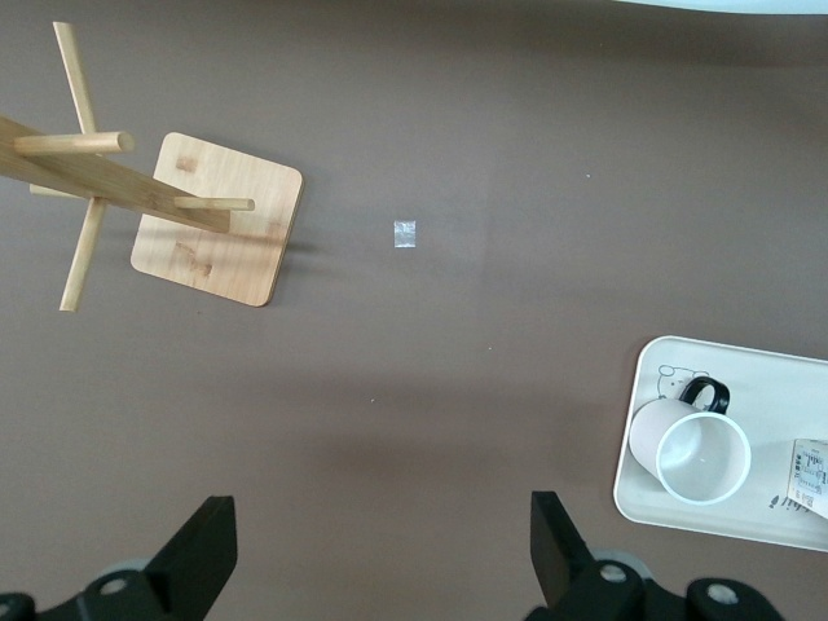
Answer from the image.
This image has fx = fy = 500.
Given the small pale scrap seen at (404, 227), is the cup seen at (694, 449) left or right of it in the image?
right
Down or up in the picture: which way must the small pale scrap seen at (404, 227) go to end up at the cup seen at (694, 449)?
down
The small pale scrap seen at (404, 227) is where the tray seen at (778, 388) has to end up. Which way does it move, left or right?
left
Up or down: where is the tray seen at (778, 388) in the image relative to the small pale scrap seen at (404, 227)?
down
Is the cup seen at (694, 449) wider than what fits between fingers that open to 200 mm?
no
